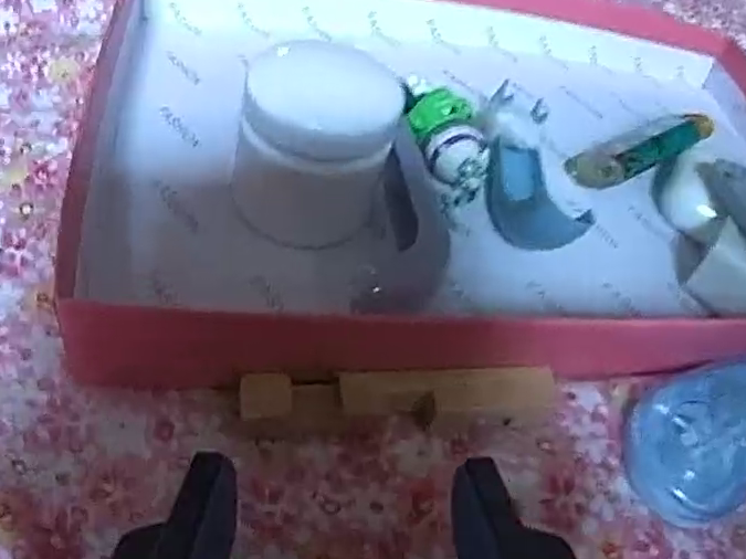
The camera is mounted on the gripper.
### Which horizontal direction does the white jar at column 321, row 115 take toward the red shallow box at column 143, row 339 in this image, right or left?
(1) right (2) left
2

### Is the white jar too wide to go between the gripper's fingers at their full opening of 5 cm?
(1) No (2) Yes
1

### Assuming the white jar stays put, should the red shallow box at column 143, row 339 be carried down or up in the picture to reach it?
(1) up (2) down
1

